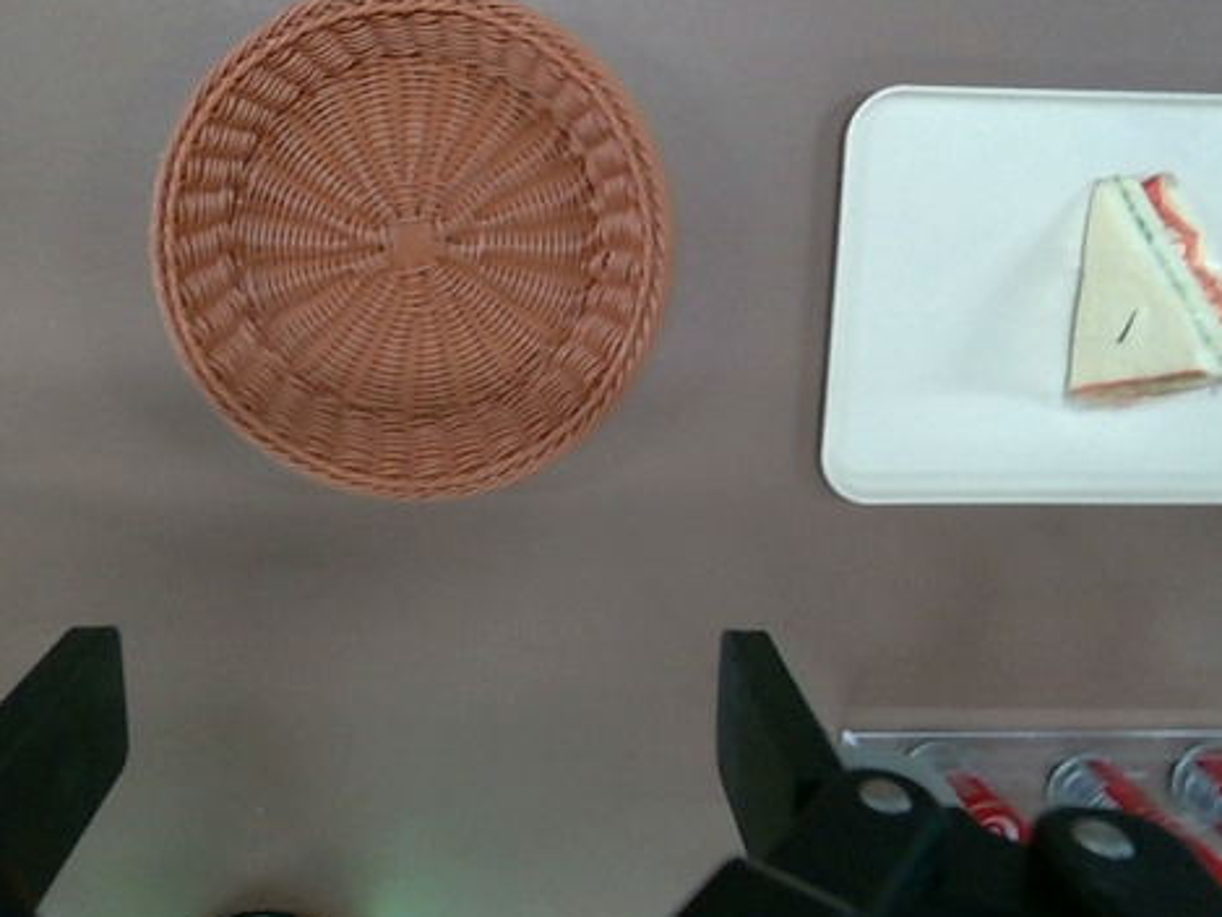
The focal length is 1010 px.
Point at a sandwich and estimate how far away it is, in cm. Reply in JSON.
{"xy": [1150, 295], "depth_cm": 60.0}
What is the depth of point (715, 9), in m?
0.61
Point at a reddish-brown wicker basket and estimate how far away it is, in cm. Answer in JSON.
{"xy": [412, 235], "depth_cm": 61.2}
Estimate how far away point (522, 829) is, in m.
0.70
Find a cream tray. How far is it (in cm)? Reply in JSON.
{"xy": [941, 311], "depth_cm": 64.4}
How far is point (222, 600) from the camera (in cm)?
66.0
